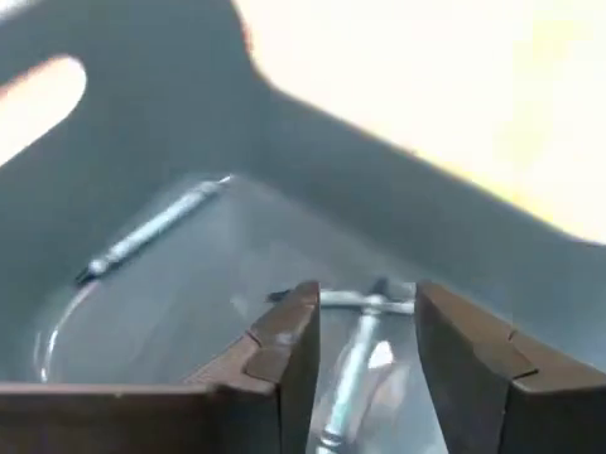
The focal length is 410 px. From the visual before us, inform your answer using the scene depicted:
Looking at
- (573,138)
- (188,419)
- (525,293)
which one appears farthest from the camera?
(573,138)

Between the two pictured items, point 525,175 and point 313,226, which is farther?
point 525,175

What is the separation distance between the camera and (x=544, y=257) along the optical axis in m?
0.17

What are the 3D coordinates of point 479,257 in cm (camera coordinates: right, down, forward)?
(8.4, 1.5, 19.0)

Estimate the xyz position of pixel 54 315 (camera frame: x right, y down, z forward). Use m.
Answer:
(-0.125, 0.045, 0.214)

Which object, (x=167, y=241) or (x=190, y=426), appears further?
(x=167, y=241)

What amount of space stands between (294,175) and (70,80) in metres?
0.19

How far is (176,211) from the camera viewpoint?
0.24 metres

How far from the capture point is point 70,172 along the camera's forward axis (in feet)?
0.66

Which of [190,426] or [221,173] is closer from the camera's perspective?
[190,426]

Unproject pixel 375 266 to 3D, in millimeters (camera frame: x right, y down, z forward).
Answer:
(41, 22, 226)

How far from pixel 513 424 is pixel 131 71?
0.669ft

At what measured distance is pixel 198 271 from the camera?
0.23m

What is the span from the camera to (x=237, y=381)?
0.06m

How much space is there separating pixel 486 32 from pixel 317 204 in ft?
0.76

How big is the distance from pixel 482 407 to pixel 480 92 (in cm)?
28.7

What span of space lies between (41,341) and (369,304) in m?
0.17

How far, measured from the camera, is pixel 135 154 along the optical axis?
8.82 inches

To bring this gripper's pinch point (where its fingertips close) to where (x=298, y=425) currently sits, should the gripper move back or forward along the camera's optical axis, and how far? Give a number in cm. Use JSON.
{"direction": "back", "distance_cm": 3.6}

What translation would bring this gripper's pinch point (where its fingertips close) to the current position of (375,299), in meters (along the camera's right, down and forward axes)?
(0.021, 0.019, 0.109)

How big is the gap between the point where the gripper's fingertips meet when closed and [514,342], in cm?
4.5

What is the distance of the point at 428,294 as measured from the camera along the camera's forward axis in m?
0.09

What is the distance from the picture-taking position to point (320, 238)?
236 mm

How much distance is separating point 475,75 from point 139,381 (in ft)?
1.00

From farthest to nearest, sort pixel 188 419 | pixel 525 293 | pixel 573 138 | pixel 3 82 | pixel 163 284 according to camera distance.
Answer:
1. pixel 573 138
2. pixel 163 284
3. pixel 525 293
4. pixel 3 82
5. pixel 188 419

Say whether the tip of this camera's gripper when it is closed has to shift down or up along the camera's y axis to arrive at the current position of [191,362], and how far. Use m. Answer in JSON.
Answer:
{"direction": "down", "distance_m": 0.047}

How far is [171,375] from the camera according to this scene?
7.97 inches
